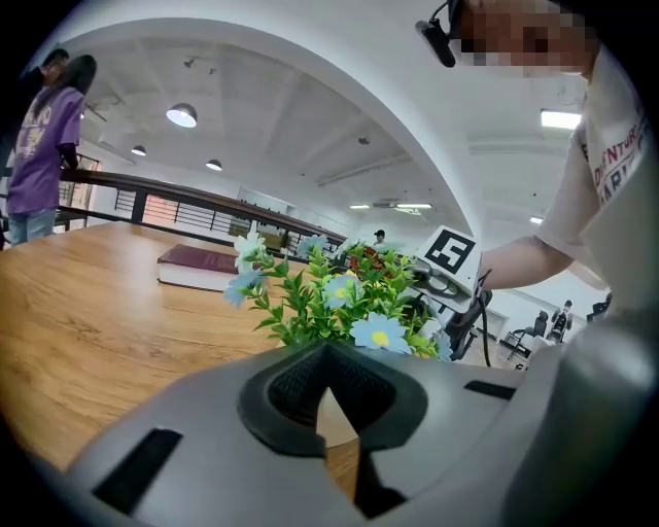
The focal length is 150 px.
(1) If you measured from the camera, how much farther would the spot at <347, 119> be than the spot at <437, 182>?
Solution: 67.4 centimetres
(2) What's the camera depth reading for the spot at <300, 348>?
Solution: 8.7 centimetres
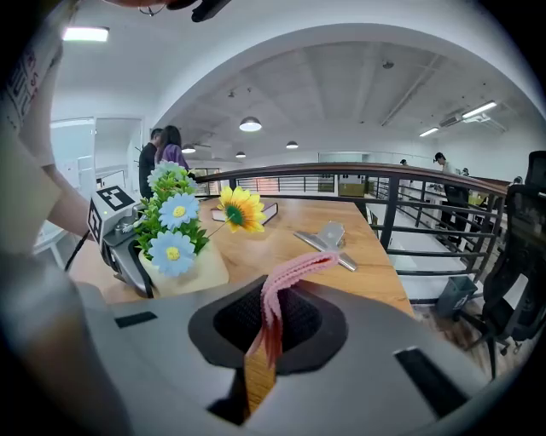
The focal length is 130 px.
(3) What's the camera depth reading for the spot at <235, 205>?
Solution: 19.9 centimetres
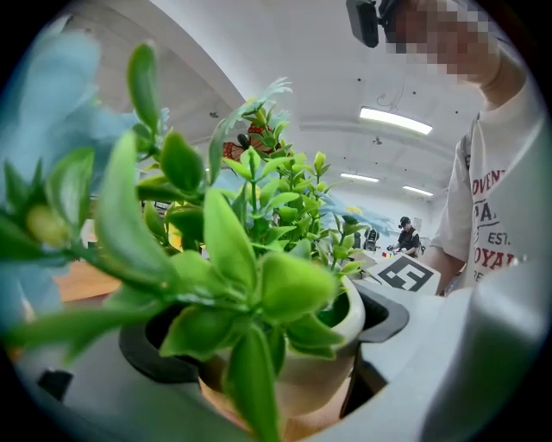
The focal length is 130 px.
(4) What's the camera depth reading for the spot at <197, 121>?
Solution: 267.5 centimetres
